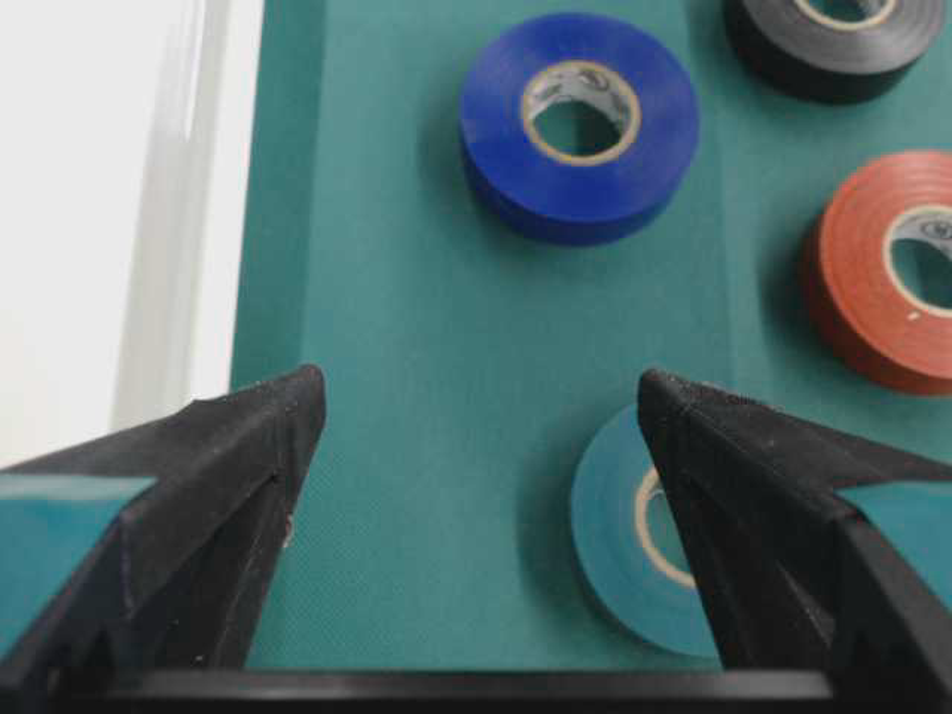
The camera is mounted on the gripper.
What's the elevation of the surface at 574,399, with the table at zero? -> Approximately 0.000 metres
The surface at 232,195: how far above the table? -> Approximately 0.055 metres
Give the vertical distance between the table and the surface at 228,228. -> Approximately 0.055 metres
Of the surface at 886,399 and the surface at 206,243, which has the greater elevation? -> The surface at 206,243
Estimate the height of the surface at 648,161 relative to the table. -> Approximately 0.018 metres
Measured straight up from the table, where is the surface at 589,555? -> Approximately 0.017 metres
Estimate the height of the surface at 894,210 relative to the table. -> Approximately 0.020 metres
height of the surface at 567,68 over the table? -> Approximately 0.018 metres
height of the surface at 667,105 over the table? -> Approximately 0.019 metres
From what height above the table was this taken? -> Approximately 0.267 metres
